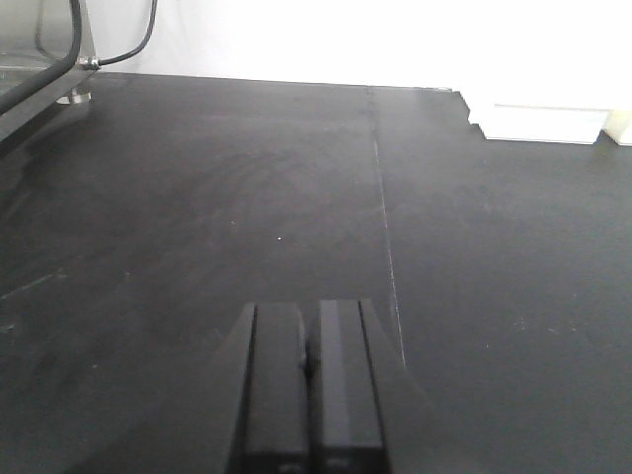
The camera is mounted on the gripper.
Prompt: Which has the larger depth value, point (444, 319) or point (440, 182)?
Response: point (440, 182)

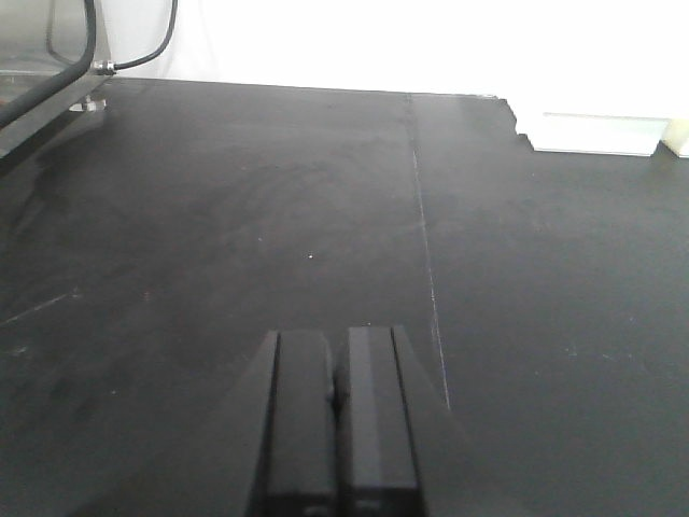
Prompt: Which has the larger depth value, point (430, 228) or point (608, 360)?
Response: point (430, 228)

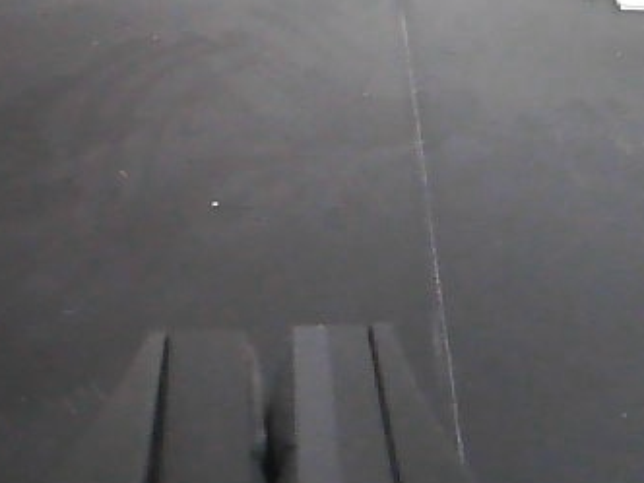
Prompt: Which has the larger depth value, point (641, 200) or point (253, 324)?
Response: point (641, 200)

